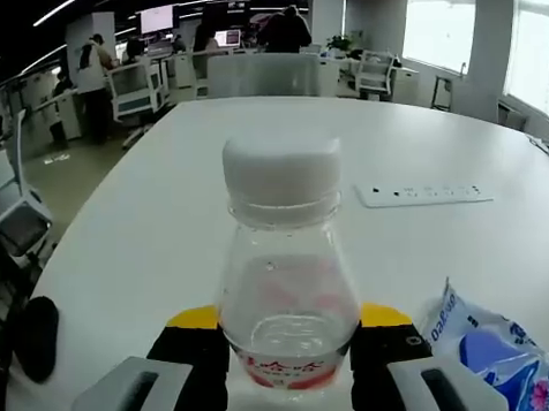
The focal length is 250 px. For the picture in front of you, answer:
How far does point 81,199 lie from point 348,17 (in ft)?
22.022

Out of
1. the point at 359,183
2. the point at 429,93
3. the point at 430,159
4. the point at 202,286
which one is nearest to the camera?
the point at 202,286

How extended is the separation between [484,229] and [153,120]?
287.3 cm

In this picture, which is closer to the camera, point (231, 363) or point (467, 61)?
point (231, 363)

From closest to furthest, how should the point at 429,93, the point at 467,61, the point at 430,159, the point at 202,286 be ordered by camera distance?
the point at 202,286, the point at 430,159, the point at 467,61, the point at 429,93

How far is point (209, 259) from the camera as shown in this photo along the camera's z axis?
0.248m

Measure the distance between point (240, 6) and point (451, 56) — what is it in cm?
286.3

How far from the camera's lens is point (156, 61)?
2594 millimetres

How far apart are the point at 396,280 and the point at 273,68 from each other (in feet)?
2.746

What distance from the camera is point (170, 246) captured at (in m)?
0.261

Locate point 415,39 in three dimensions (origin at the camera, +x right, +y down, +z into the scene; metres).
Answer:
(2.256, -2.704, 2.778)

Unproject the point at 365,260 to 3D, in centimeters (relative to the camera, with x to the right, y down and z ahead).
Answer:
(9.6, 6.0, 24.3)

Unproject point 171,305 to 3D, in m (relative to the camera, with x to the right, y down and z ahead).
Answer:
(-0.099, 0.095, 0.202)

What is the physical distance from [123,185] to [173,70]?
486.6 centimetres

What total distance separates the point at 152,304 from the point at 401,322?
8.41 inches

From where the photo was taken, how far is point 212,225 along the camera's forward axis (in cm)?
29.0

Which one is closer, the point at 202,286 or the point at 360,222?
the point at 202,286

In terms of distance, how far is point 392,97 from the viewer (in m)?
2.713

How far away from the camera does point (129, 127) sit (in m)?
2.542

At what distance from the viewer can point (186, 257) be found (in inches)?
9.83

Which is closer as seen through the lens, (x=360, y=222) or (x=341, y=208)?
(x=360, y=222)

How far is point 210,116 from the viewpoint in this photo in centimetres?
61.6

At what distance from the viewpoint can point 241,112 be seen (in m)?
0.637
